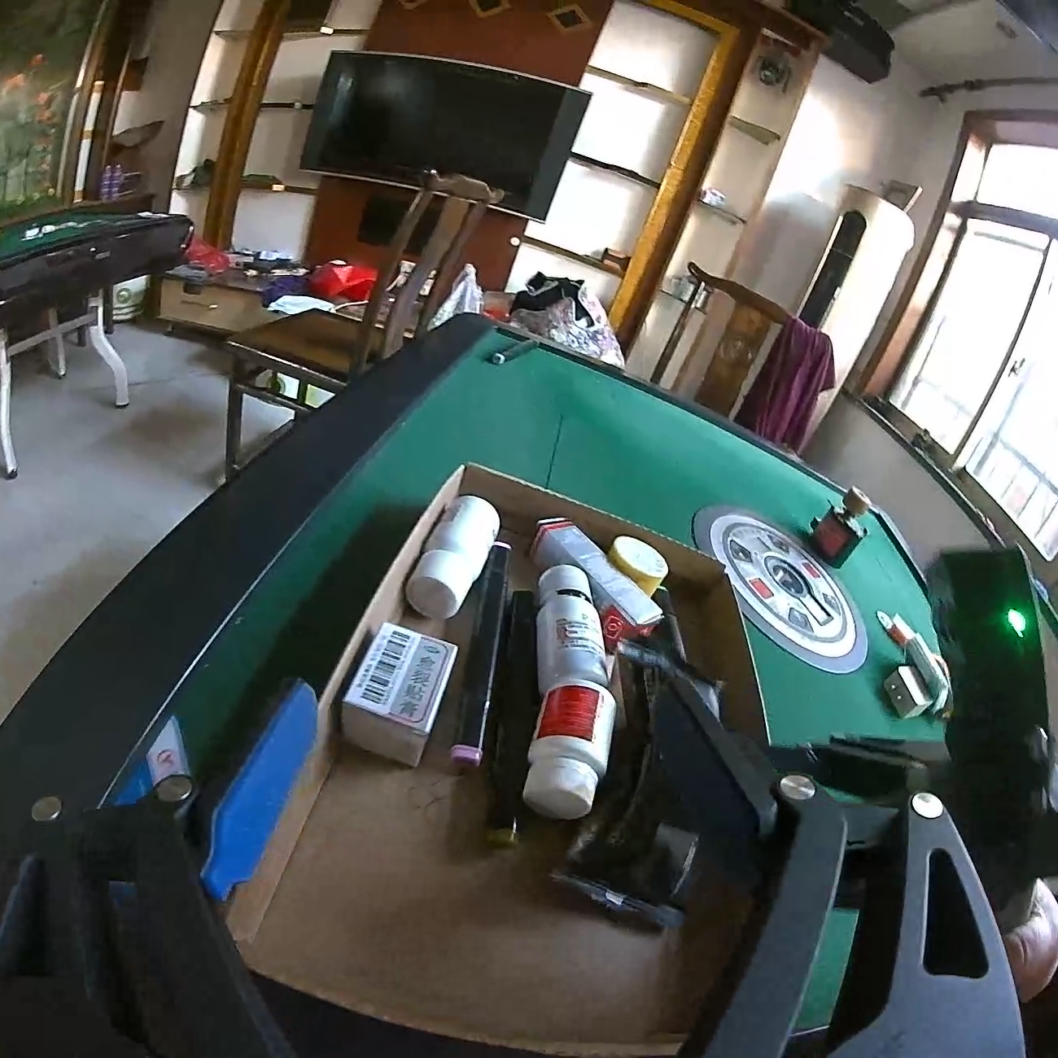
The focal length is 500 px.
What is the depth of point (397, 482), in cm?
35.0
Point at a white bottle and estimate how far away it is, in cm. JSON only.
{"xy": [457, 545], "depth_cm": 26.1}
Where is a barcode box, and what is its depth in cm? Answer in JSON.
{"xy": [395, 696], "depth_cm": 18.0}
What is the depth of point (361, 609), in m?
0.255
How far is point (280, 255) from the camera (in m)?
2.167
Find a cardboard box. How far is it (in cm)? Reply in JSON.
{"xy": [381, 905], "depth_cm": 14.6}
